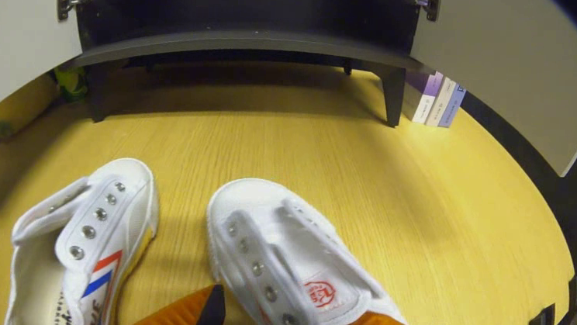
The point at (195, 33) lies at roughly 0.28 m from the camera.
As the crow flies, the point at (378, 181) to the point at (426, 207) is 0.07 m.
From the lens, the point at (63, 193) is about 0.12 m away.
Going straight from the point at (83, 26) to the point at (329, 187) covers 0.43 m.
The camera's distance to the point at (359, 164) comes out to 0.29 m.
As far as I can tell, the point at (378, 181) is 0.27 m from the camera.
